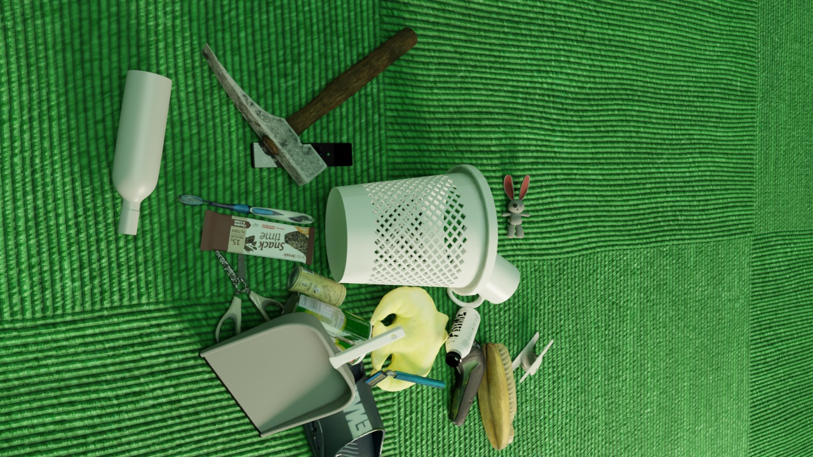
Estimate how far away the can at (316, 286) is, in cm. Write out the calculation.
Edges: (288, 275), (344, 300)
Actual size across the view: about 8.8 cm
Apparent size = sqrt((344 - 288)^2 + (300 - 275)^2) = 61 px
Focal length: about 580 px
Distance = focal length * actual size / apparent size = 580 * 8.8 / 61 = 83.7 cm
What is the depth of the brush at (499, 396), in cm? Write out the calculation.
Edges: (497, 343), (496, 449)
Actual size across the view: about 18.5 cm
Apparent size = sqrt((497 - 496)^2 + (449 - 343)^2) = 106 px
Distance = focal length * actual size / apparent size = 580 * 18.5 / 106 = 101.2 cm
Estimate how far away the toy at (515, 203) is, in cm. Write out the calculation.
Edges: (510, 175), (509, 238)
Actual size across the view: about 11.1 cm
Apparent size = sqrt((510 - 509)^2 + (238 - 175)^2) = 63 px
Distance = focal length * actual size / apparent size = 580 * 11.1 / 63 = 102.2 cm
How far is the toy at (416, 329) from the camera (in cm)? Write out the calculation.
Edges: (400, 286), (400, 390)
Actual size across the view: about 16.2 cm
Apparent size = 390 - 286 = 104 px
Distance = focal length * actual size / apparent size = 580 * 16.2 / 104 = 90.3 cm
